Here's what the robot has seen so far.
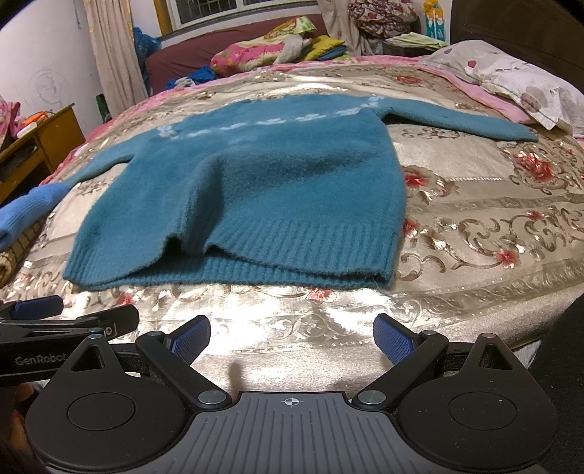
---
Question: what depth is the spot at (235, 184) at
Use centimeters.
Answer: Around 27.5 centimetres.

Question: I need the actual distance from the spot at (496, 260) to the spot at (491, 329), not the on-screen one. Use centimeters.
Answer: Around 7.6 centimetres.

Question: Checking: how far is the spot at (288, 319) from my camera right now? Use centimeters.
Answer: Around 19.0 centimetres.

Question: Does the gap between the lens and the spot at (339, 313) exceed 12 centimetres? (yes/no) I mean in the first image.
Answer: Yes.

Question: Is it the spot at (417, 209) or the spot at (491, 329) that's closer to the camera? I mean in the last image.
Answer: The spot at (491, 329).

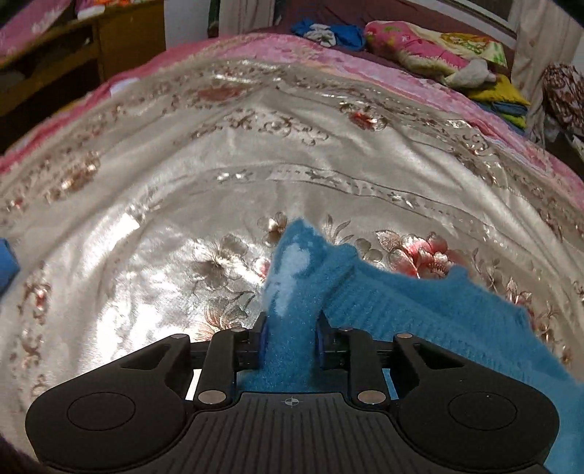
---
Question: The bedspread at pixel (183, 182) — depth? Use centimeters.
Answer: Around 27.1 centimetres.

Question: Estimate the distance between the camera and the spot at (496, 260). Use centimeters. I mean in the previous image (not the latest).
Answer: Around 19.6 centimetres.

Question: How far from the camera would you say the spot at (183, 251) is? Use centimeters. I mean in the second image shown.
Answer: Around 22.5 centimetres.

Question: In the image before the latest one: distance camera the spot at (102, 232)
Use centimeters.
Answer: Around 29.1 centimetres.

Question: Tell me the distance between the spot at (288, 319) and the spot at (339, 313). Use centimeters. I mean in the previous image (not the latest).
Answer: Around 3.6 centimetres.

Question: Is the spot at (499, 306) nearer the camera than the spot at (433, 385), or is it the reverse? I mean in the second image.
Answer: The spot at (433, 385).

